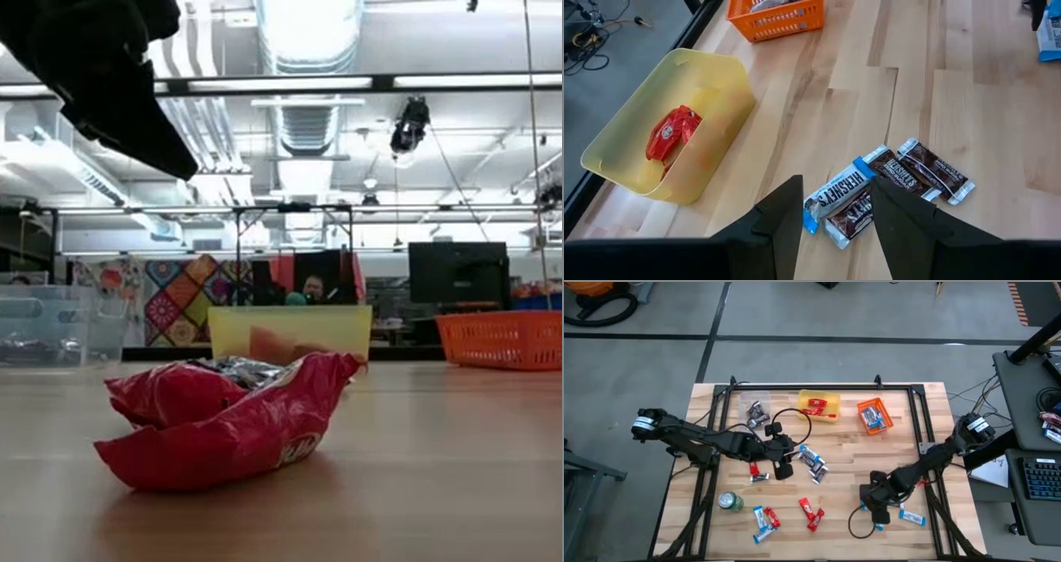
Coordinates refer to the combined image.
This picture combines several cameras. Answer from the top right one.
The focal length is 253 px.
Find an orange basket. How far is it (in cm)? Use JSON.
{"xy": [777, 16], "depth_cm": 37.0}
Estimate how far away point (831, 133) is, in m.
0.305
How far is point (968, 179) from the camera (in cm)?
24.2
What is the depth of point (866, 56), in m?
0.353
